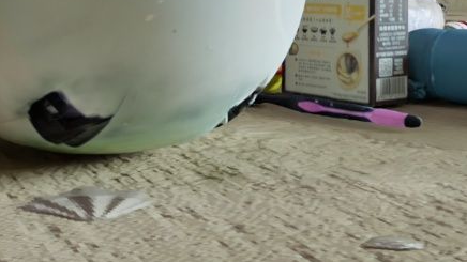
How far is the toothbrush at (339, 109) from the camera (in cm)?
72.2
